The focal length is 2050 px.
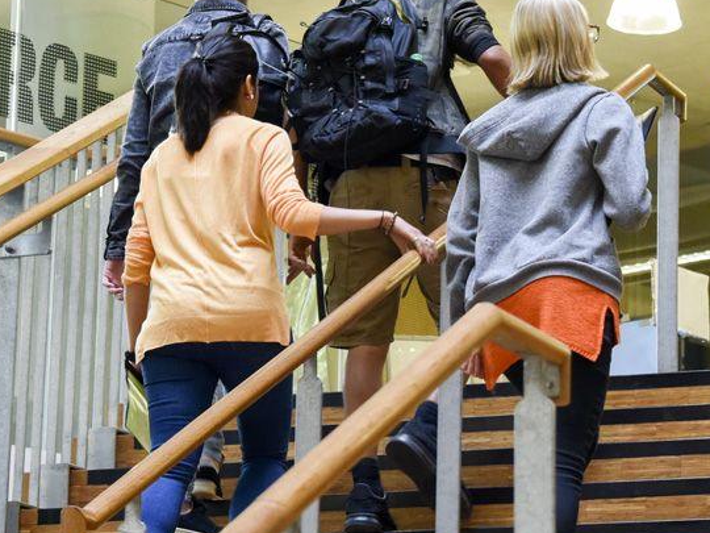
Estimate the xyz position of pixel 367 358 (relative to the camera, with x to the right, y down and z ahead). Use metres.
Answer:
(0.03, 0.25, 5.59)

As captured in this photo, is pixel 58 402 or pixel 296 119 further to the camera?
pixel 58 402

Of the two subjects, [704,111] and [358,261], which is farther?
[704,111]

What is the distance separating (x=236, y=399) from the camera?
15.4 feet

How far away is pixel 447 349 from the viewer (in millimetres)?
3794

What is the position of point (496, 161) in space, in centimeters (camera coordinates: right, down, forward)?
(34, -25, 491)

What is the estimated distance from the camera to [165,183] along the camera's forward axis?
5.08 metres

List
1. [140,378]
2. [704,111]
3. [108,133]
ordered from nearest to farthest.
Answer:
[140,378], [108,133], [704,111]

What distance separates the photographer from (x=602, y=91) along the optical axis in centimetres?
485

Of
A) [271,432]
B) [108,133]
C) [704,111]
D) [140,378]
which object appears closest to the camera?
[271,432]

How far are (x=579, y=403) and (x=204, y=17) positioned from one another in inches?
68.9

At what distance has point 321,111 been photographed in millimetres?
5631

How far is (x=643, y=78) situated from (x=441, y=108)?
1.73m

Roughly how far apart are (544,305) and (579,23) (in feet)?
2.38

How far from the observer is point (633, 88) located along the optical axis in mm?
7067

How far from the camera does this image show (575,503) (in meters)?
4.51

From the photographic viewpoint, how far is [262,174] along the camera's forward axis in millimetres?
4978

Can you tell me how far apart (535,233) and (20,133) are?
397 centimetres

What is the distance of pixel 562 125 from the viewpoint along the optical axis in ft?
15.7

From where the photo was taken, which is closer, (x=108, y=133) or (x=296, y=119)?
(x=296, y=119)

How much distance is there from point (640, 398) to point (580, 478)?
192cm

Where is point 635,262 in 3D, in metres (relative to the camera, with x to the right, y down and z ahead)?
(1.23, -0.02, 8.98)

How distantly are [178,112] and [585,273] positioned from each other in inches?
45.0
